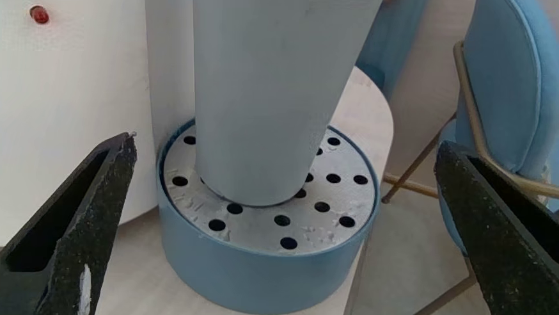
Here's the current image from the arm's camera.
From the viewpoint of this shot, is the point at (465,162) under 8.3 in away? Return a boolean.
true
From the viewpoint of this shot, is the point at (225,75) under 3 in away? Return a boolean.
false
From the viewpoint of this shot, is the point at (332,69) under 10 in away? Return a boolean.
true
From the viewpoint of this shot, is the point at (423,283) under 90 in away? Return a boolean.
true
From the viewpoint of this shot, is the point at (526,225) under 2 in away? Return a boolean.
false
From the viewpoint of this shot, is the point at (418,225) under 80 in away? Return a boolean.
true
